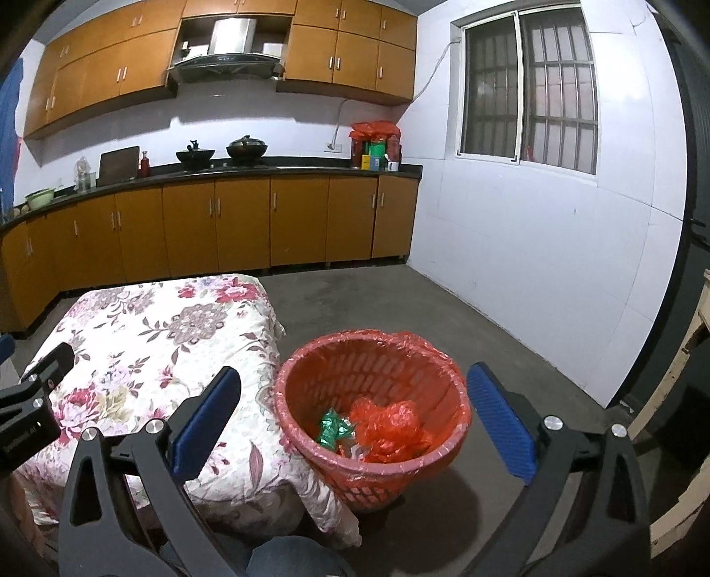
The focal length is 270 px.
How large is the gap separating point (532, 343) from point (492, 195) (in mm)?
902

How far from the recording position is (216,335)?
441 mm

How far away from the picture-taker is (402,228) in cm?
219.6

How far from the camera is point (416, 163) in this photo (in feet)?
6.77

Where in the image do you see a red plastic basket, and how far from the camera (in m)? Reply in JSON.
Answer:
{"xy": [457, 402], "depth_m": 0.356}

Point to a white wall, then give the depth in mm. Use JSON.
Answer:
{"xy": [533, 266], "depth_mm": 1244}

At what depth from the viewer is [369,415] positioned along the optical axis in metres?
0.42

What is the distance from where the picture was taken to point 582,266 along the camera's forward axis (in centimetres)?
95.9

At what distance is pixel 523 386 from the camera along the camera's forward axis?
102.8 cm

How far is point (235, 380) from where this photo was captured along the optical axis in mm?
108

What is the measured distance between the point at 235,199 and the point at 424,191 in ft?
4.63

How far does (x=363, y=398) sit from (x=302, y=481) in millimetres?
247

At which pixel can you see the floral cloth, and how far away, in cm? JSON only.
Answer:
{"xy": [133, 337], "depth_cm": 39.0}

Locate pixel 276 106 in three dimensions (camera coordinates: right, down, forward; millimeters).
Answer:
(-659, -1538, 1867)

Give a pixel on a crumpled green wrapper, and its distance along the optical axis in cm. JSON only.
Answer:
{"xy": [334, 427], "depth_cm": 42.8}

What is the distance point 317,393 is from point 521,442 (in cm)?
43.1

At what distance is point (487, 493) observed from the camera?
1.884 ft

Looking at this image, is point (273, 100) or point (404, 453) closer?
point (404, 453)

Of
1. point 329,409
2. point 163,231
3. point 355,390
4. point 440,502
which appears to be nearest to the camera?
point 329,409

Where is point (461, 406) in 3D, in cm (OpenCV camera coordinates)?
(15.0, 16.5, 33.9)

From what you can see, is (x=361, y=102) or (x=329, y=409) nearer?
(x=329, y=409)
